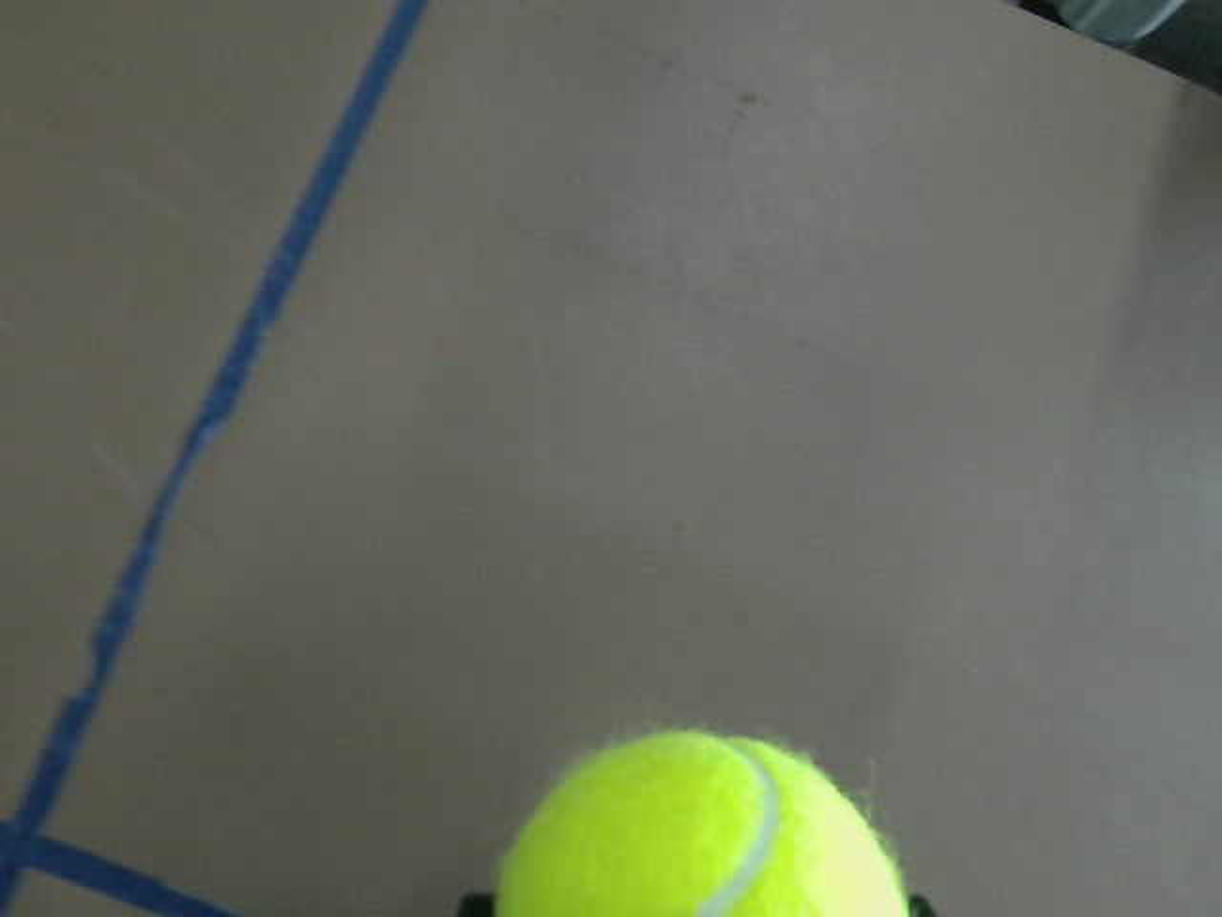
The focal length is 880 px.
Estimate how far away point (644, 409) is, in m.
0.31
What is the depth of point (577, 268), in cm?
32.1
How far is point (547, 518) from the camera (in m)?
0.31
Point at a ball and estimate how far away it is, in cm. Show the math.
Pixel: (673, 822)
Endpoints: (526, 824), (867, 824)
Size in pixels = 867 - 526 = 341 px
Physical size ≈ 6.3 cm
Distance from the camera = focal length × physical size / size in pixels = 880 × 6.3 / 341 = 16.3 cm
